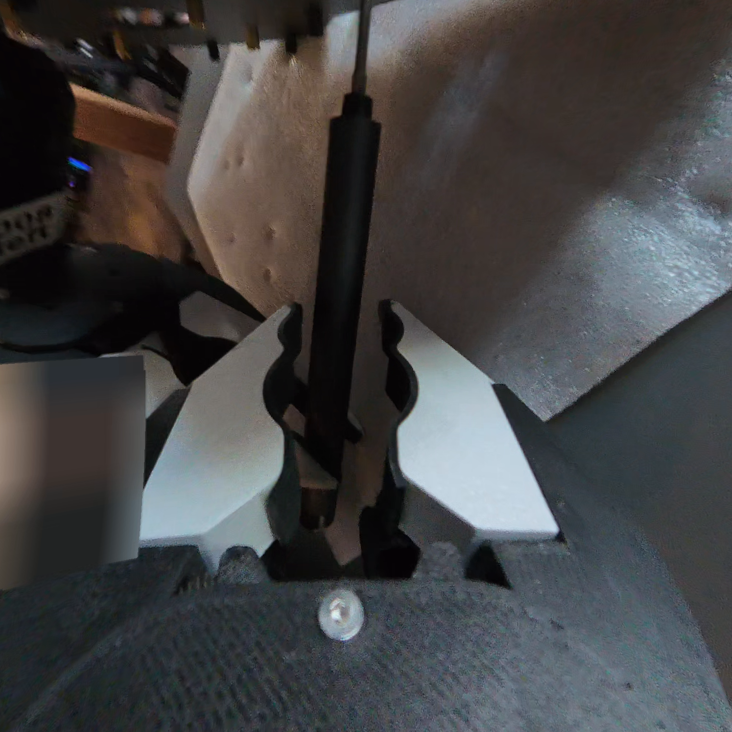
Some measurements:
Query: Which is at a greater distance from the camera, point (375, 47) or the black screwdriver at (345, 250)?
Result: Point (375, 47)
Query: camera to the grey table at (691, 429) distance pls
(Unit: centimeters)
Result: 9.6 centimeters
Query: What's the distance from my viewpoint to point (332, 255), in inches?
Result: 5.1 inches
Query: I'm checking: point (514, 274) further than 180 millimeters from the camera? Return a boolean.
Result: False
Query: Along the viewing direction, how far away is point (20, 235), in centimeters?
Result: 14.9 centimeters
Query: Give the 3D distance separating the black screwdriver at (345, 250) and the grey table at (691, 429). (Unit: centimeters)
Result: 10.3 centimeters
